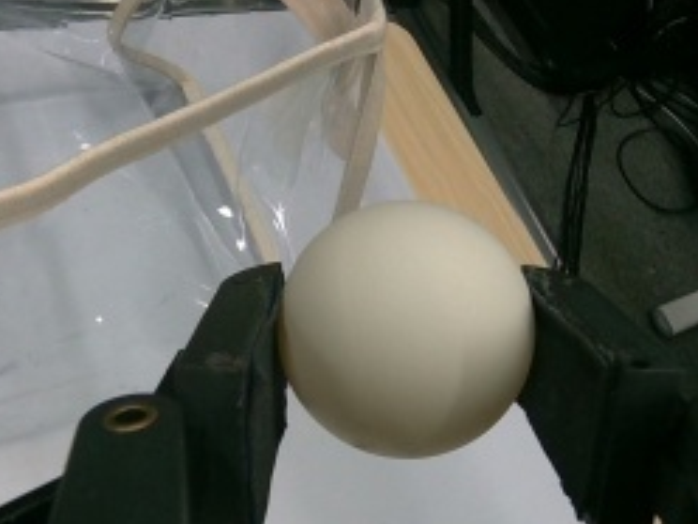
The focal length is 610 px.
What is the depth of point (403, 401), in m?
0.08
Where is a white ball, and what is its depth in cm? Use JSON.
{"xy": [403, 347], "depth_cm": 8.4}
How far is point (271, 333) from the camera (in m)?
0.09
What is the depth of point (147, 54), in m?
0.38
